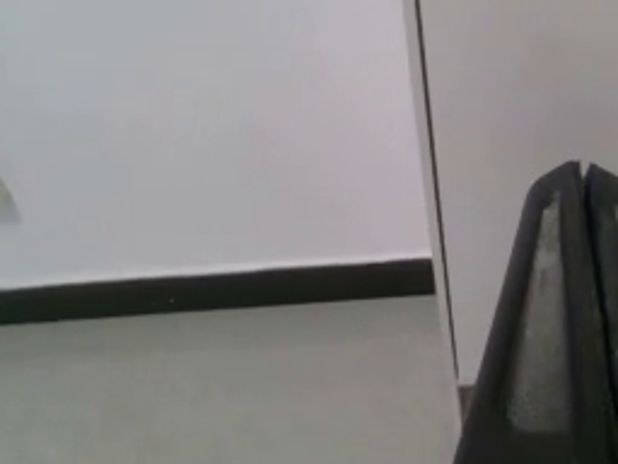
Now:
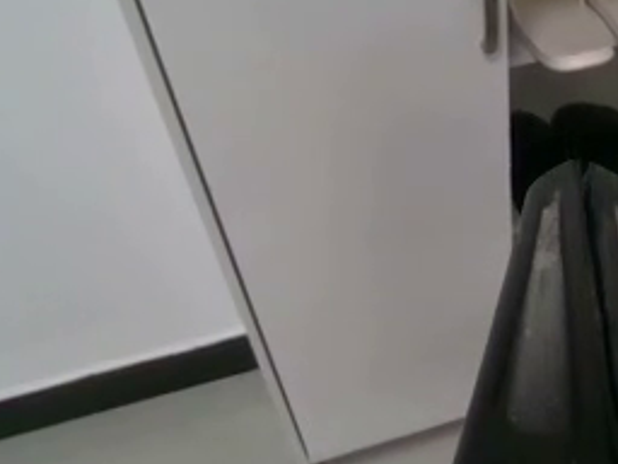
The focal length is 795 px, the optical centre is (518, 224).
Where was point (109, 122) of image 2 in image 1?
[337, 31]
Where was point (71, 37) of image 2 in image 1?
out of view
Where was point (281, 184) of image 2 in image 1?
[496, 96]
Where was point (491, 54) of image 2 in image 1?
out of view
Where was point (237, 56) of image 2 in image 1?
out of view
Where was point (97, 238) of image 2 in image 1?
[305, 140]
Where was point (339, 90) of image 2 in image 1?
[570, 10]
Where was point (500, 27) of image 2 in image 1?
out of view
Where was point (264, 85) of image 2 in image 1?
out of view
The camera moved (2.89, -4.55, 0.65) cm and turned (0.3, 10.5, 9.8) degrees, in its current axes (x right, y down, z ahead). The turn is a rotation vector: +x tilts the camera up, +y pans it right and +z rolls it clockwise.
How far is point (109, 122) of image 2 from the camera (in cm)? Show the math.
Match in image 1: (337, 31)
Lens distortion: small
Corrected for the turn = (337, 31) rotated by (-0.3, -10.5, -9.8) degrees = (143, 72)
Parallax in y = 72 - 122 = -50 px
Pixels from centre = 72 - 224 = -152 px
Depth = (focal length * move down - pixels from centre * move ahead) / parallax = (795 * (-4.55) - (-152) * 0.65) / (-50) = (-3617.25 - (-98.8)) / (-50) = -3518.45 / (-50) = 70.4 cm
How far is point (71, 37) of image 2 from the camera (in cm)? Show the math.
Match in image 1: out of view, so can't triangulate
Estimated depth ≈ 65.5 cm
